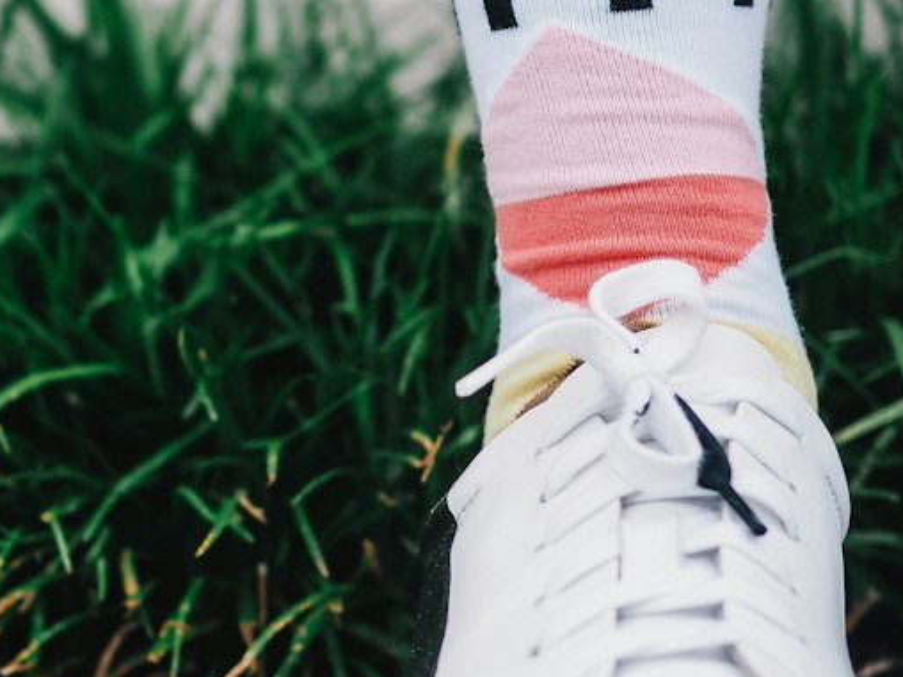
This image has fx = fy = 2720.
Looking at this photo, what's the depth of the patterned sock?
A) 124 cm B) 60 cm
B
